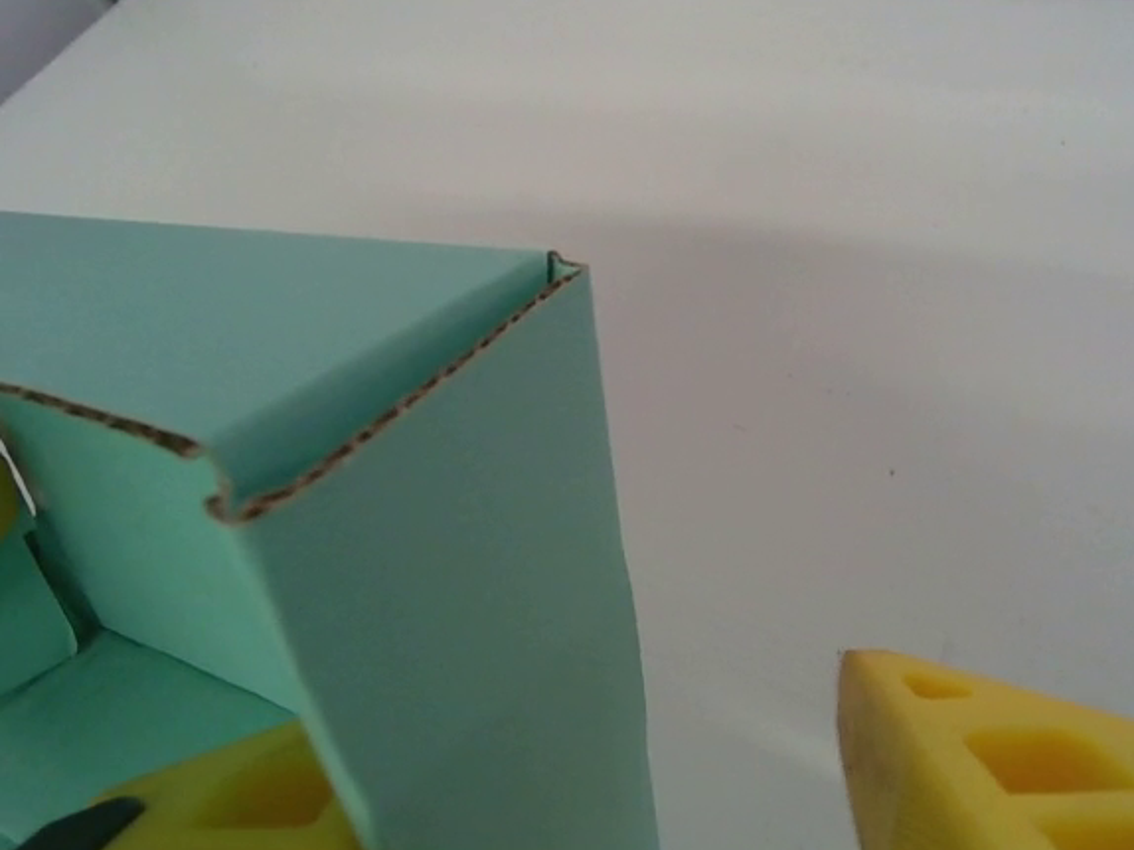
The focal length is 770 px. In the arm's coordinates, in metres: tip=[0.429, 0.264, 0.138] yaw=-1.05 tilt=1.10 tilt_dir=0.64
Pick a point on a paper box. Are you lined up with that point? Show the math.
Paper box: at (313, 459)
Spot straight below the gripper: (644, 693)
Gap right in the picture ≈ -0.012 m
Gap up in the picture ≈ 0.003 m
Picture right, in the arm's axes = (cos(yaw), sin(yaw)) = (cos(-1.05), sin(-1.05)) = (0.498, -0.867)
Picture up, in the arm's axes = (-sin(yaw), cos(yaw)) = (0.867, 0.498)
Move = gap right × picture right + gap up × picture up = -0.012 × (0.498, -0.867) + 0.003 × (0.867, 0.498) = (-0.003, 0.012) m
Goal = tip + move = (0.429, 0.264) + (-0.003, 0.012) = (0.426, 0.276) m
Length of the move = √((-0.003)² + 0.012²) = 0.012 m
Lined up (within 0.02 m)? 0.012 < 0.02, so yes
